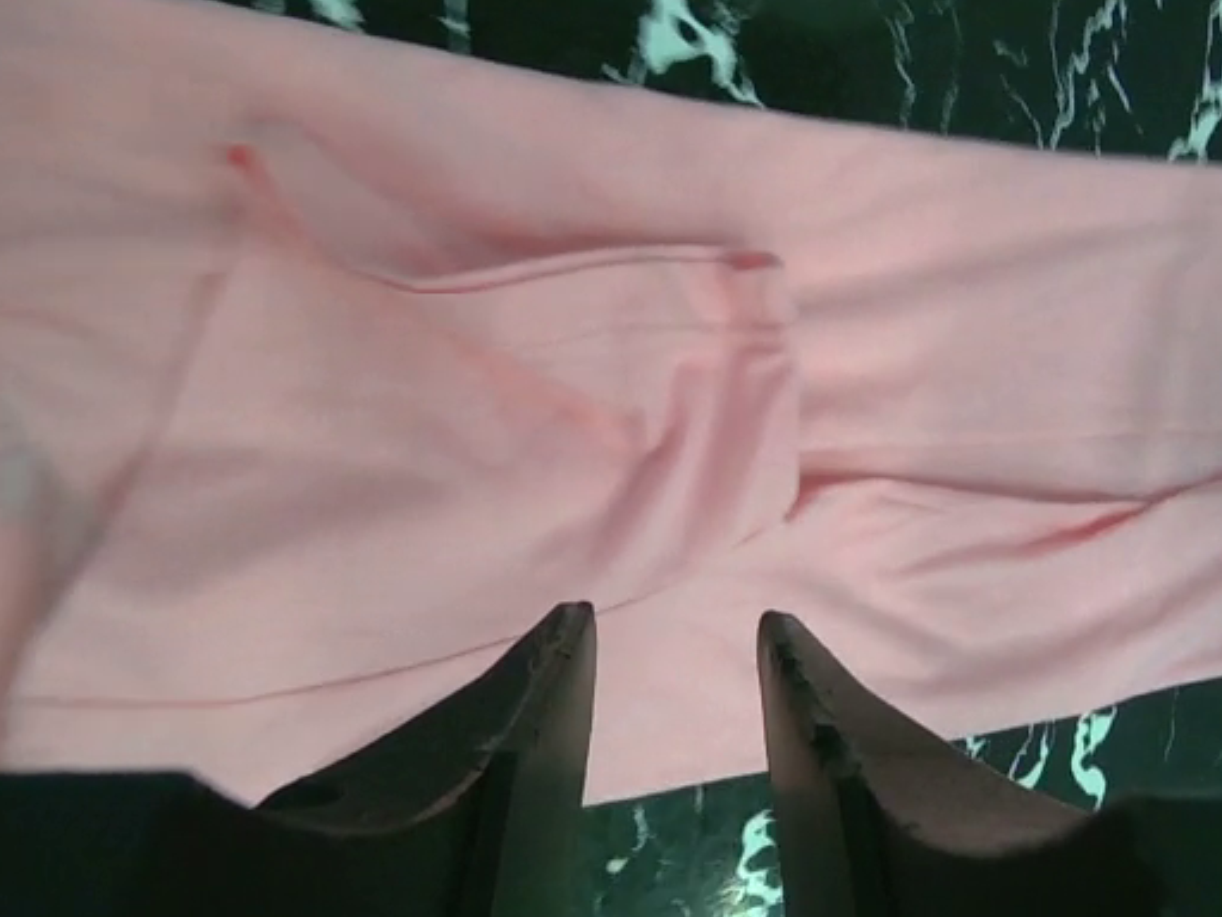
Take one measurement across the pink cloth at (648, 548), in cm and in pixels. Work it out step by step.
Actual span ≈ 21.7 cm
Endpoints: (624, 793), (693, 104)
Apparent span = √((693 − 624)² + (793 − 104)²) = 692 px
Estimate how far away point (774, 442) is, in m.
0.292
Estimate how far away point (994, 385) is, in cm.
33.5
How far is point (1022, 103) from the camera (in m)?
0.315
